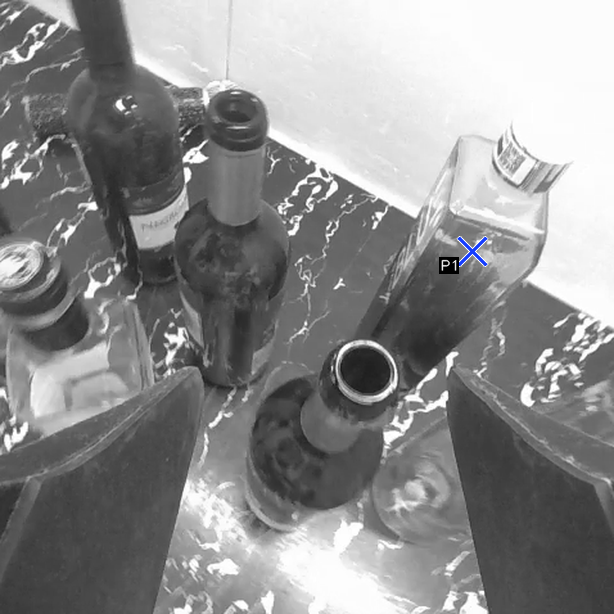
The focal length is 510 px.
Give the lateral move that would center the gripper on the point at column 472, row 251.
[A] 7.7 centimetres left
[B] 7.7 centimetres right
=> B
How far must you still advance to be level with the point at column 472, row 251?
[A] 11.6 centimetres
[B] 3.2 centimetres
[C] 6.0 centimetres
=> A
